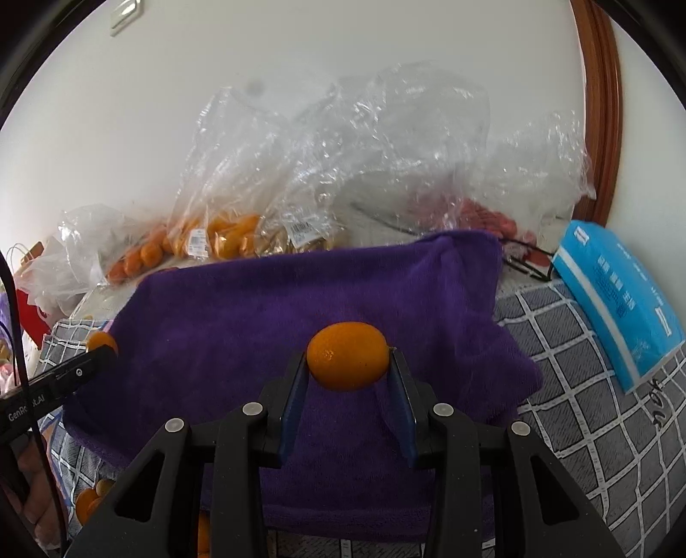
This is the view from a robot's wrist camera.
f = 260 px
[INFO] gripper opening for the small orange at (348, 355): 0.034 m.
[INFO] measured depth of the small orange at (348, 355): 0.103 m.
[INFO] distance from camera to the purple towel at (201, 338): 0.212 m.
